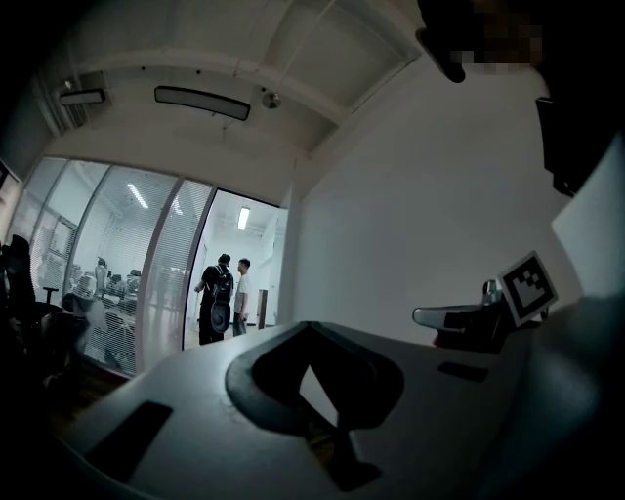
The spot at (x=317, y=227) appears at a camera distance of 5.1 ft.
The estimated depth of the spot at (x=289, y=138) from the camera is 7.3 ft.
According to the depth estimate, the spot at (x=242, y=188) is 5.5 ft from the camera.
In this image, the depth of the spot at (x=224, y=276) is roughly 6.6 ft.
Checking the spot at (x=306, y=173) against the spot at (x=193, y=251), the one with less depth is the spot at (x=193, y=251).
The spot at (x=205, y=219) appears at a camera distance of 4.7 ft.
